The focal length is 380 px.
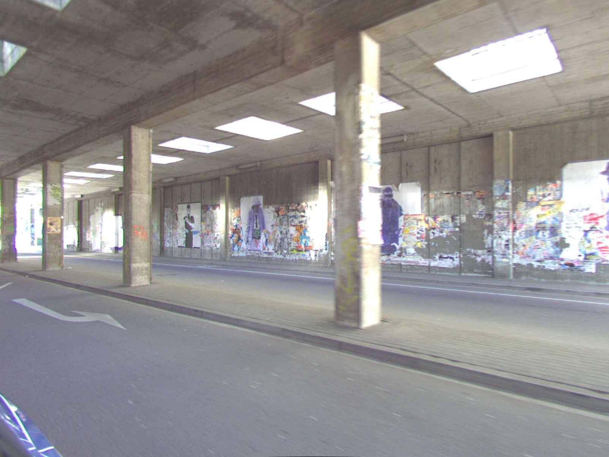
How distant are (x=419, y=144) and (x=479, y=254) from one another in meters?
4.20

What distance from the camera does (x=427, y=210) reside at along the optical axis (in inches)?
526

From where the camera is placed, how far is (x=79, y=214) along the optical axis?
117 ft

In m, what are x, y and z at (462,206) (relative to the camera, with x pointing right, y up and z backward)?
(5.29, 0.71, -12.53)

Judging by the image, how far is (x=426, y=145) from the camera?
13.1 m

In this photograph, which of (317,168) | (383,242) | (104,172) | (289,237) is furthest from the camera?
(104,172)

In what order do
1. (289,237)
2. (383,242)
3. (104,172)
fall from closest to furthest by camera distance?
(383,242)
(289,237)
(104,172)

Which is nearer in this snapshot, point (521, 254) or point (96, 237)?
point (521, 254)

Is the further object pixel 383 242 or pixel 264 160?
pixel 264 160

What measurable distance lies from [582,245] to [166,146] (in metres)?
14.7

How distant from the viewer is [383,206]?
563 cm

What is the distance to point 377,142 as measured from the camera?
5475 millimetres

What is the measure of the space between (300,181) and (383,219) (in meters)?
12.0

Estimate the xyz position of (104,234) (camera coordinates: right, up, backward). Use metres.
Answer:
(-16.64, -0.46, -32.16)

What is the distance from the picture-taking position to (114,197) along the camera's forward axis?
30355 millimetres

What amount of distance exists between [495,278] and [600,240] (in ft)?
9.62

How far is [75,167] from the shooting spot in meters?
19.5

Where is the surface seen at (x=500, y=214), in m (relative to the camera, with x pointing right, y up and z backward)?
(6.02, 0.42, -11.48)

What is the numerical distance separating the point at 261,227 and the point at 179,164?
16.5 ft

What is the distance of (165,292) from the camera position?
353 inches

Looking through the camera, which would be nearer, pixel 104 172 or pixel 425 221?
pixel 425 221

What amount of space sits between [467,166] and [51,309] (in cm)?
1204

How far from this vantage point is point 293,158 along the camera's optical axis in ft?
57.0
